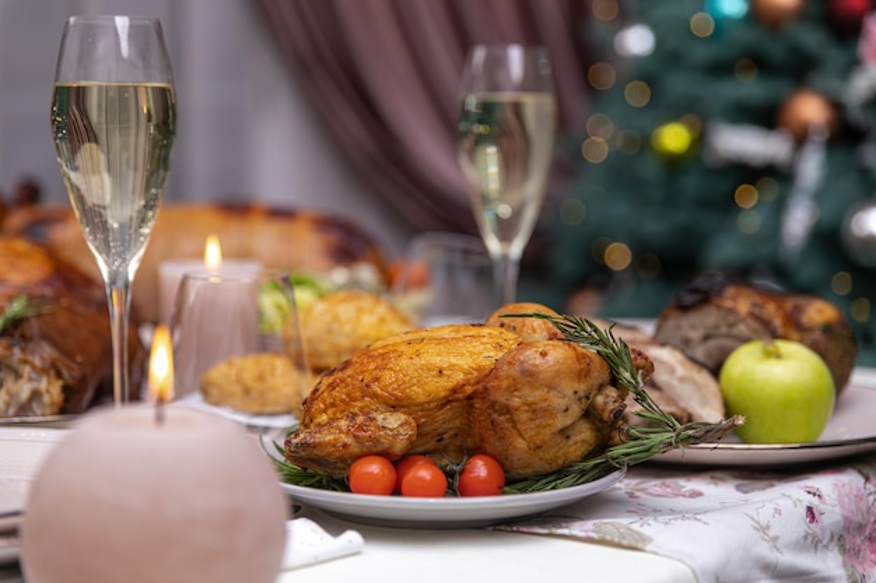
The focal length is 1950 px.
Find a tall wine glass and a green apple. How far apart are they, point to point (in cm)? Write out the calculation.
Tall wine glass: pixel (114, 148), depth ~ 123.1 cm
Green apple: pixel (778, 392), depth ~ 132.9 cm
Gap across the image ~ 46.4 cm
Depth gap = 132.9 - 123.1 = 9.8 cm
Distance = sqrt(gap across the image**2 + depth gap**2) = sqrt(46.4**2 + 9.8**2) = 47.4 cm
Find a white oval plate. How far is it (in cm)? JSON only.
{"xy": [442, 506], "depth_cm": 111.5}
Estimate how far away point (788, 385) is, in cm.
133.2
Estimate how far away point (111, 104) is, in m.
1.23
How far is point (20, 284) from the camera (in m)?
1.50
